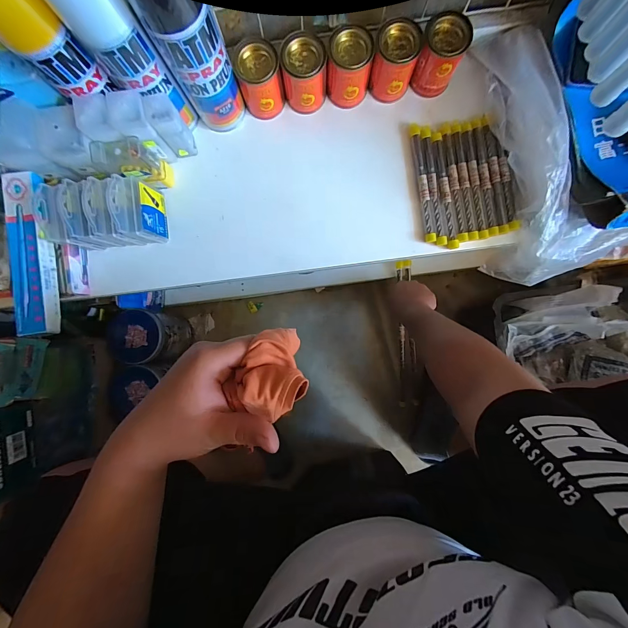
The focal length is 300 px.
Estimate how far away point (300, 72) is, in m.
0.37
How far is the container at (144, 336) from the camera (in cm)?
68.8
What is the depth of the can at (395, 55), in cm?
39.2
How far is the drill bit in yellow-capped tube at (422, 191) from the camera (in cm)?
41.4
